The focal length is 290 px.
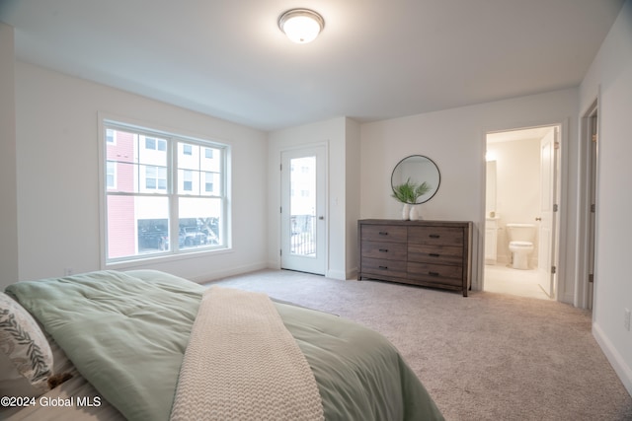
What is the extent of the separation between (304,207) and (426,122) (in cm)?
221

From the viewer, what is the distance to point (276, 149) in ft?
16.5

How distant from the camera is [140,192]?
11.8 ft

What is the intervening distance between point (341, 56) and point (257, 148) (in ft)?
9.04

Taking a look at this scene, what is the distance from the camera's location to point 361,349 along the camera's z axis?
1.04 m

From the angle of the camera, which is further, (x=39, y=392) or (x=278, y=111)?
(x=278, y=111)

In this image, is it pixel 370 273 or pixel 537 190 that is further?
pixel 537 190

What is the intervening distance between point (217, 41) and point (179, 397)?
96.9 inches

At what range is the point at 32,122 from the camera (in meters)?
2.69

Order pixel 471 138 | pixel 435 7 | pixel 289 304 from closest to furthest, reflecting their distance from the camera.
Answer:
pixel 289 304 → pixel 435 7 → pixel 471 138

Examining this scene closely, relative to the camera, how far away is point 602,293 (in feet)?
7.21

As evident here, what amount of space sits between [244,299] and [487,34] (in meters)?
2.55

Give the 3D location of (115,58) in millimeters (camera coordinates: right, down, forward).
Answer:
(-1782, -1349, 2562)

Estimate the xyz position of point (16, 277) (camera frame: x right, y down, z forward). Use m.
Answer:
(-2.31, 0.52, 2.23)

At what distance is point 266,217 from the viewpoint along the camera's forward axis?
5188 millimetres

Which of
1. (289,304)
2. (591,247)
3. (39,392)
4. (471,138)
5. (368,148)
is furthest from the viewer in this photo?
(368,148)

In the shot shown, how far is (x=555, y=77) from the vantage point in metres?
2.92

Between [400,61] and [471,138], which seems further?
[471,138]

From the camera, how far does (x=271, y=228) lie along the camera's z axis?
5141 mm

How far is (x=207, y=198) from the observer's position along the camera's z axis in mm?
4367

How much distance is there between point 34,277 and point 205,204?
2.05m

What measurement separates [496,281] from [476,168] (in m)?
1.74

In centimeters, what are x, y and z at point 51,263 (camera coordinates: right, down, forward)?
(-258, 52, 282)
